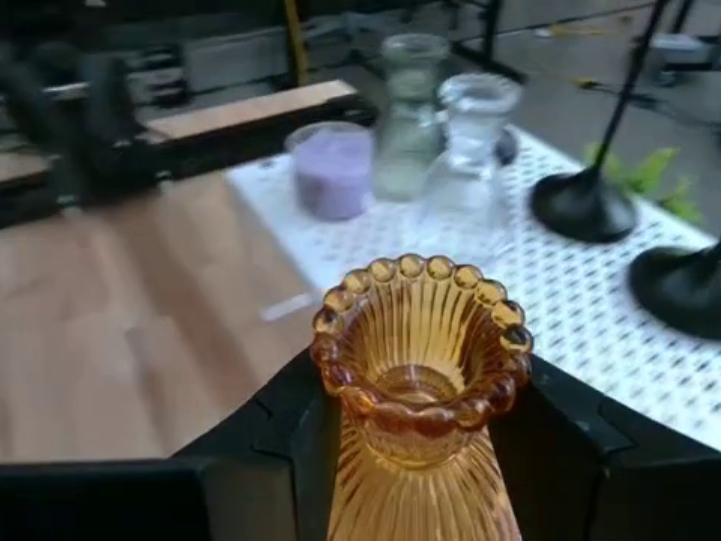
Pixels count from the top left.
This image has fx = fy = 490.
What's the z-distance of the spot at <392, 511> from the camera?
11.0 cm
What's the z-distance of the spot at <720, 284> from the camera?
24.1 cm
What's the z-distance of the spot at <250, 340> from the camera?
43.9 cm
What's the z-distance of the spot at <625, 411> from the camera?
6.9 cm
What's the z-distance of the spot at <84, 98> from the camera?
36.9 cm
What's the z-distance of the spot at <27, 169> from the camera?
61.7 cm
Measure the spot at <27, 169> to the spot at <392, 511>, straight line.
68.5 cm
